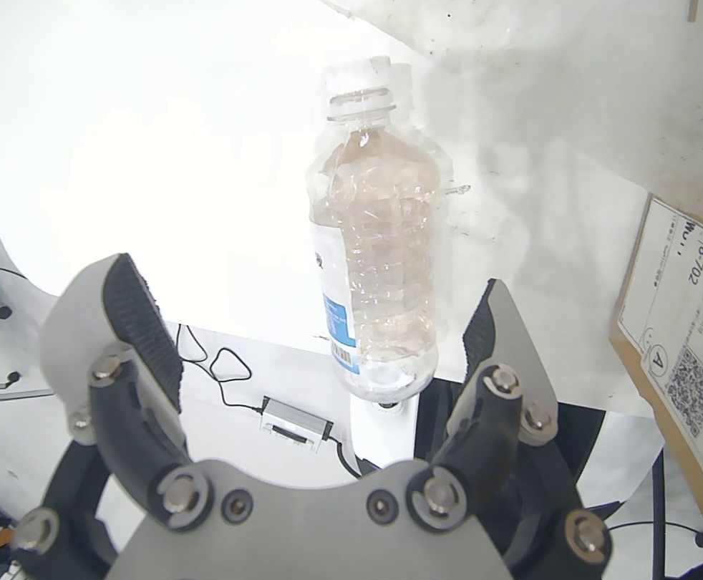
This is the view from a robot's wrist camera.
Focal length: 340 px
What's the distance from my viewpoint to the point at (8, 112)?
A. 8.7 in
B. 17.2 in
A. 8.7 in
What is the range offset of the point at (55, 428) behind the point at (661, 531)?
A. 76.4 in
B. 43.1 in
B. 43.1 in
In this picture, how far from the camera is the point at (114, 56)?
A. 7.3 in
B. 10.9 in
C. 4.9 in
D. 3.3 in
A. 7.3 in
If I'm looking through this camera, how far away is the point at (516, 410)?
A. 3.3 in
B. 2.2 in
A. 3.3 in
